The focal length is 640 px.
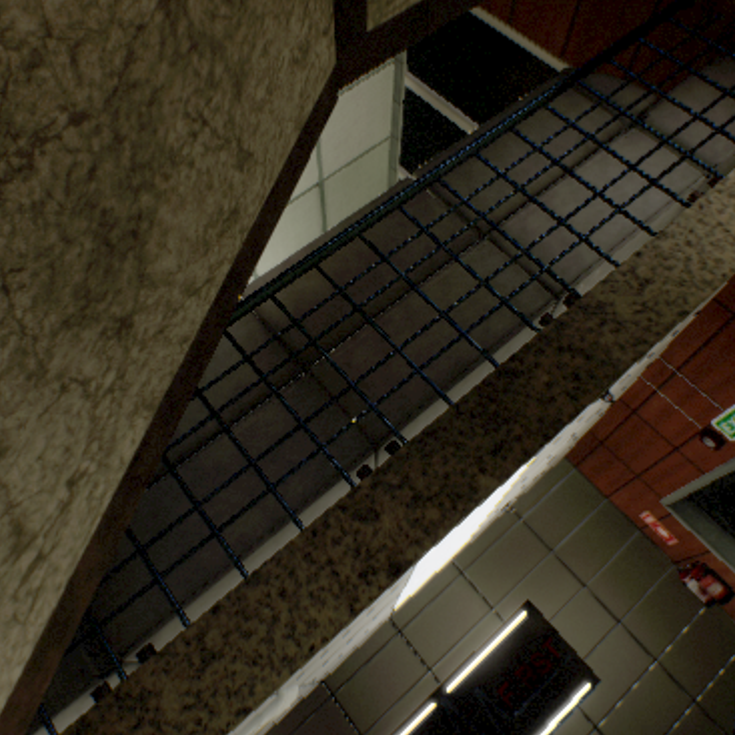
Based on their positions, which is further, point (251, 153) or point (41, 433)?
point (251, 153)

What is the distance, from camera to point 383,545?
2.09 m

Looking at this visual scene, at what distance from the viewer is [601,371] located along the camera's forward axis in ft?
7.68

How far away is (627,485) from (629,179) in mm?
5393

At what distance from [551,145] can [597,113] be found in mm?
349

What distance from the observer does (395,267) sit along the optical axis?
2.83 m

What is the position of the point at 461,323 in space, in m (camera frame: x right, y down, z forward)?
(0.40, -0.20, 2.81)

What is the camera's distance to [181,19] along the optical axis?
5.01 ft

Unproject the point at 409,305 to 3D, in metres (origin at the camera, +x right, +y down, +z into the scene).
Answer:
(0.18, -0.28, 2.85)

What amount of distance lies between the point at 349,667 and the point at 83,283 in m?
7.01

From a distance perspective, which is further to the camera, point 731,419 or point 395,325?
point 731,419

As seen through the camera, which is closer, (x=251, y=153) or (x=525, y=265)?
(x=251, y=153)

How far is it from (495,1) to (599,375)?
11.7 feet

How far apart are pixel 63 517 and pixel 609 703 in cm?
737

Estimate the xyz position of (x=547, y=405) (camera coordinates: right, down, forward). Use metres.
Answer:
(0.62, 0.12, 2.28)

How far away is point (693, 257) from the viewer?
254 cm

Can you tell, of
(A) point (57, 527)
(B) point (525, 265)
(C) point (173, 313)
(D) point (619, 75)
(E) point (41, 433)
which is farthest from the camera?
(D) point (619, 75)

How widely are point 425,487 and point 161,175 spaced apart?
1277 millimetres

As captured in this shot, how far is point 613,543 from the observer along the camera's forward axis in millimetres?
8112

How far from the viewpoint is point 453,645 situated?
7.63m

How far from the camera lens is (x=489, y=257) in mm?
2960

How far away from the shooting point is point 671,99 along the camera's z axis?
10.7 ft

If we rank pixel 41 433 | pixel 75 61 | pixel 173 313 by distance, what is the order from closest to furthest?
1. pixel 75 61
2. pixel 41 433
3. pixel 173 313
